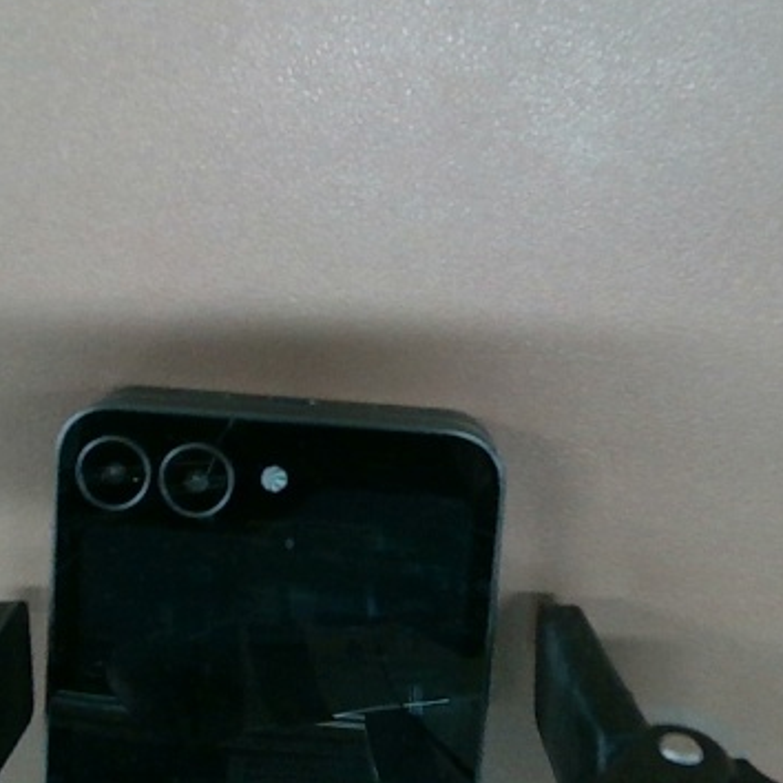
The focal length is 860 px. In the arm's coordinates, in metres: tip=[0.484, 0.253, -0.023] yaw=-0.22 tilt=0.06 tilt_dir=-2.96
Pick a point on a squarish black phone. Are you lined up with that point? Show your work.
Squarish black phone: pixel (266, 613)
Going straight down, the gripper lands at: (284, 623)
Gap right in the image: about 0.001 m
Gap up in the image: about 0.016 m
Image right, in the arm's axes = (cos(yaw), sin(yaw)) = (cos(-0.22), sin(-0.22)) = (0.976, -0.218)
Image up, in the arm's axes = (-sin(yaw), cos(yaw)) = (0.218, 0.976)
Move = gap right * image right + gap up * image up = 0.001 * (0.976, -0.218) + 0.016 * (0.218, 0.976) = (0.004, 0.015) m
Goal = tip + move = (0.484, 0.253) + (0.004, 0.015) = (0.488, 0.268) m
Length of the move = sqrt(0.004^2 + 0.015^2) = 0.016 m
Lined up (within 0.02 m)? 0.016 < 0.02, so yes
